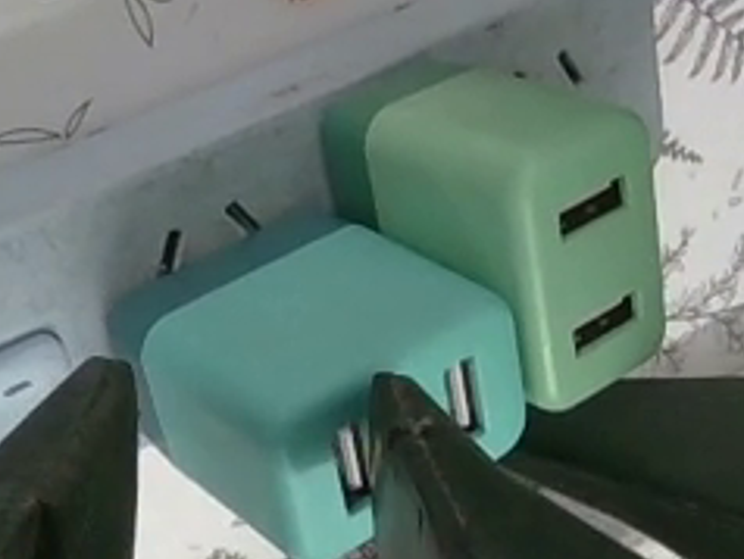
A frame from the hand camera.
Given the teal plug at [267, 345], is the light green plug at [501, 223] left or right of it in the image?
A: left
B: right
B
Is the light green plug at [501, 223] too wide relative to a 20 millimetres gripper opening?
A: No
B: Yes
B
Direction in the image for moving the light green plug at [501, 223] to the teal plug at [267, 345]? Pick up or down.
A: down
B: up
A
